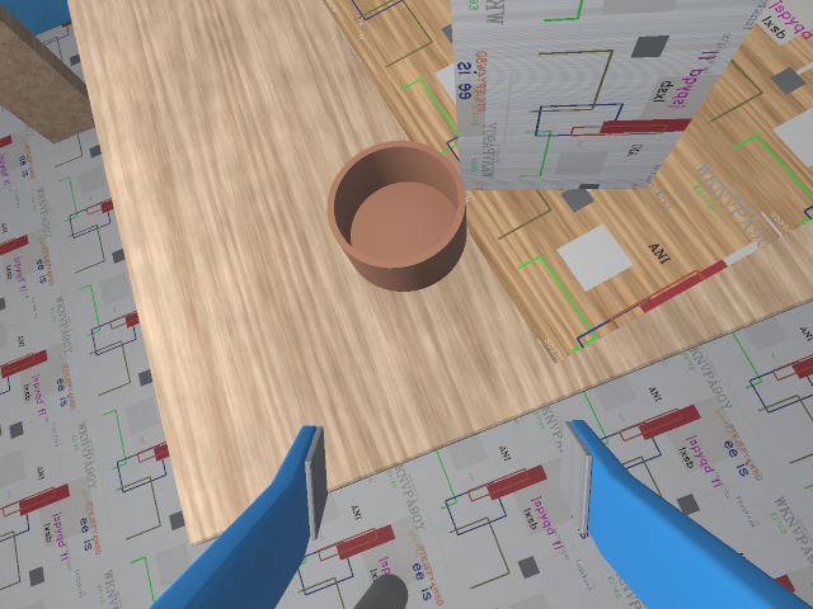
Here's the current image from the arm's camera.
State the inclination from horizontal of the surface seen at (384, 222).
0 deg
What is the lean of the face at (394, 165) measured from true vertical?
0 deg
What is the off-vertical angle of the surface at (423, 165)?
0 deg
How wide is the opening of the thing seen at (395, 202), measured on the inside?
8.7 cm
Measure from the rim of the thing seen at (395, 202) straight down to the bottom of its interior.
5.1 cm
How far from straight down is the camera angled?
17 deg
